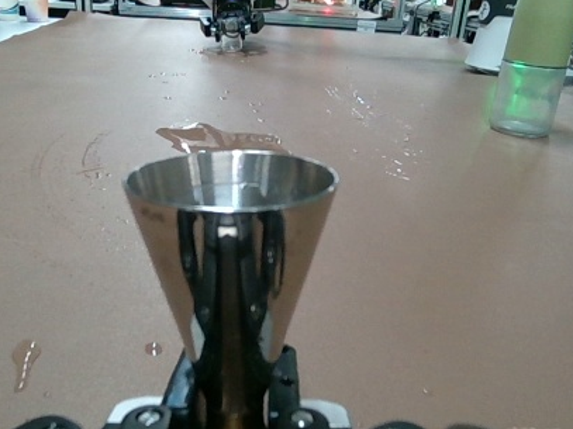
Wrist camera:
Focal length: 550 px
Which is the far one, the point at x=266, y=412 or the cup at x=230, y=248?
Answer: the point at x=266, y=412
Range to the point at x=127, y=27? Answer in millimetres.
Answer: 1373 mm
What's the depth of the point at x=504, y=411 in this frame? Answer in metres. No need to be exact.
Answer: 0.23 m
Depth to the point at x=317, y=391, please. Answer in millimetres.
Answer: 233 mm
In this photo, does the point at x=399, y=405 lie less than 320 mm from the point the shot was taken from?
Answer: yes
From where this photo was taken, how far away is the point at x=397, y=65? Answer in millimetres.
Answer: 1111 mm
